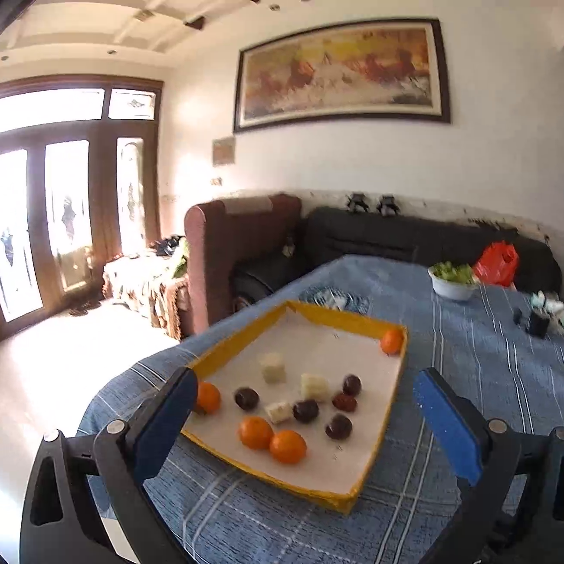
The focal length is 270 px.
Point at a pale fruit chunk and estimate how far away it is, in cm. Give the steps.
Location: (273, 361)
Endpoints: (269, 352), (274, 383)
Apparent span = √((274 − 269)² + (383 − 352)²) = 31 px
Physical span ≈ 4.2 cm
Depth = focal length × physical span ÷ apparent span = 270 × 4.2 ÷ 31 = 36.6 cm
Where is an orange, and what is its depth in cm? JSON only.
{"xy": [287, 447], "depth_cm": 21.9}
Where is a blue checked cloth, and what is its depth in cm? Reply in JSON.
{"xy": [222, 513], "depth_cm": 15.8}
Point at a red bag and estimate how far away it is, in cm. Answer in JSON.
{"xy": [497, 265], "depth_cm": 101.3}
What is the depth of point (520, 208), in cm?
133.5
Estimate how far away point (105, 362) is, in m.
1.381
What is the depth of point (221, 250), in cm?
147.8
